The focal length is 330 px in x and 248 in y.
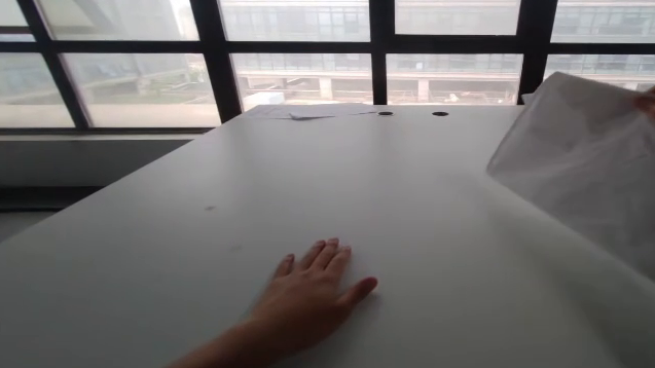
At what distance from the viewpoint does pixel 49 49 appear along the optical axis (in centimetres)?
196.2

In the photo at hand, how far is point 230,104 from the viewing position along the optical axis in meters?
2.010

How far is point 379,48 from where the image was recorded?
150.4 cm

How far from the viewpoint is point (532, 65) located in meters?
1.384

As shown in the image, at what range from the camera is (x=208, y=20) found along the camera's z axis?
159.4 cm

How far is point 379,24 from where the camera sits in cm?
141.1

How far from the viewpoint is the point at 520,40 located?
131.0 centimetres

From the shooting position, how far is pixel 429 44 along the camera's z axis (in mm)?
1418
